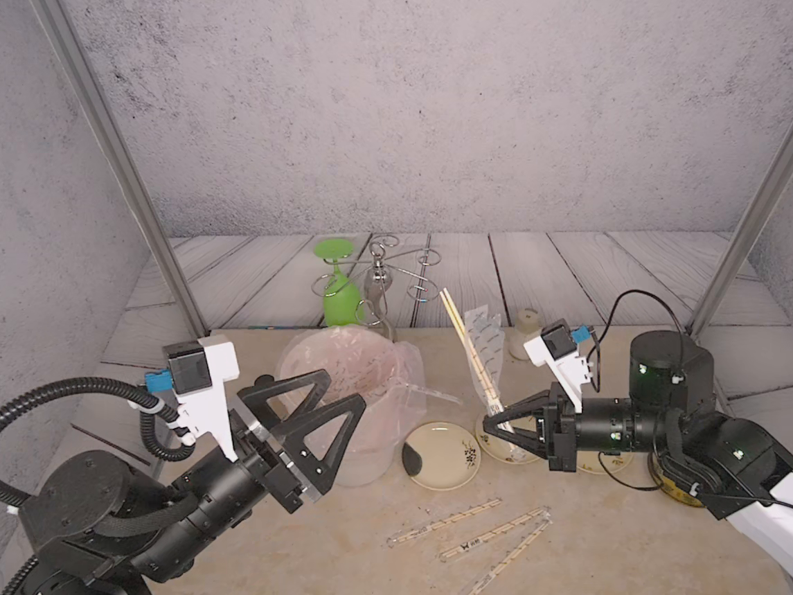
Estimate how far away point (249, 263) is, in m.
1.131
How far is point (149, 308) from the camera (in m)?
1.055
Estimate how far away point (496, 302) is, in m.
1.216
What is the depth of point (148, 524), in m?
0.351
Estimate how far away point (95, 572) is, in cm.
35.2
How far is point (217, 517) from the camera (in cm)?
39.7
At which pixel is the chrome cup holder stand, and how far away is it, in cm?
(380, 267), 92.6 cm
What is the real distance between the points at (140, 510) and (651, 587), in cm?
80.8
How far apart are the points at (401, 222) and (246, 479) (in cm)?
77.5
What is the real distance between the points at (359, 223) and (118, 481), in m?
0.829
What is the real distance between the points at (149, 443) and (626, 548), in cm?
79.2
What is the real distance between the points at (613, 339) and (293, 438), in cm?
99.7
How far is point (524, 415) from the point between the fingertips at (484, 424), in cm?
5.3
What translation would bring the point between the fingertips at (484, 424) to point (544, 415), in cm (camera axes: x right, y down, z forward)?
5.6, -1.4, -4.7
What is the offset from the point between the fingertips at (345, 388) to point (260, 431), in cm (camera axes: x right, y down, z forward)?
-6.0, 3.1, -4.7
